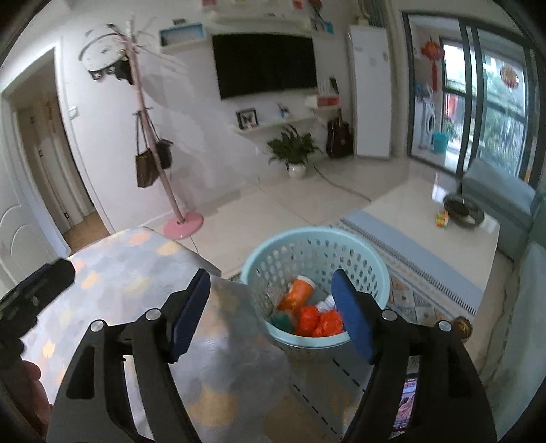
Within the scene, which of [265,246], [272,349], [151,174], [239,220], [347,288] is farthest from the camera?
[239,220]

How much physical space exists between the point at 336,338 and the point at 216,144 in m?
1.77

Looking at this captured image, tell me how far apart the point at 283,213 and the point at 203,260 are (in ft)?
4.43

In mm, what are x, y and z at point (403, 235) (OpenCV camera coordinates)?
(526, 58, 725)

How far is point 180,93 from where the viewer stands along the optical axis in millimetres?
1327

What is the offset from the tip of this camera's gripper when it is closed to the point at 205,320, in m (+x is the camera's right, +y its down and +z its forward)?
(-0.079, 0.079, 0.088)

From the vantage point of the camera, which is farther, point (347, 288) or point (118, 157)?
point (118, 157)

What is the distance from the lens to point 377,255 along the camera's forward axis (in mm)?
362

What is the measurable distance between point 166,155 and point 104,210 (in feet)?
2.64

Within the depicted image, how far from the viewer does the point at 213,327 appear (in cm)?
21.1

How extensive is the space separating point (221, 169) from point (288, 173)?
0.71m

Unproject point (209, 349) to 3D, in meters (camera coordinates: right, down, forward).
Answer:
(-0.068, 0.138, 0.188)

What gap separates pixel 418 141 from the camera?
2.46 m

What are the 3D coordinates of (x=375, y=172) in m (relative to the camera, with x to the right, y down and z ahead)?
(1.120, -0.529, 2.047)

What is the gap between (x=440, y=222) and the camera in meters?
0.71

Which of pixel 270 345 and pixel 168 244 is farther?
pixel 168 244

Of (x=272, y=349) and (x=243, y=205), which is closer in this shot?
(x=272, y=349)

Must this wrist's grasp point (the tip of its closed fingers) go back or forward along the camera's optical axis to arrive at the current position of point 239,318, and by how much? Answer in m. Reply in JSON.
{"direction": "forward", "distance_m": 0.109}

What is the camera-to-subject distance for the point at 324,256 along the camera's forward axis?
47.3cm

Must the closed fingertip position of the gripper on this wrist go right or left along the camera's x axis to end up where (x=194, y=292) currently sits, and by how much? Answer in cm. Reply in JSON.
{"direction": "left", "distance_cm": 3.9}

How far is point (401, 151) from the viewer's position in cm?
238.7

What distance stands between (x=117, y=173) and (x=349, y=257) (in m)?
1.75

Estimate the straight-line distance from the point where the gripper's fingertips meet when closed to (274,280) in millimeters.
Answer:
347

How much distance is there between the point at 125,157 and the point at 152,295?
158.7cm

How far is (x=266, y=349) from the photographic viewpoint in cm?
22.5

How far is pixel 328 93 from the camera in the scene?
6.592 feet

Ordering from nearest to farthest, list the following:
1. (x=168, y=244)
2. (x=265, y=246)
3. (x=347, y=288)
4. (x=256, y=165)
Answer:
(x=347, y=288)
(x=168, y=244)
(x=265, y=246)
(x=256, y=165)
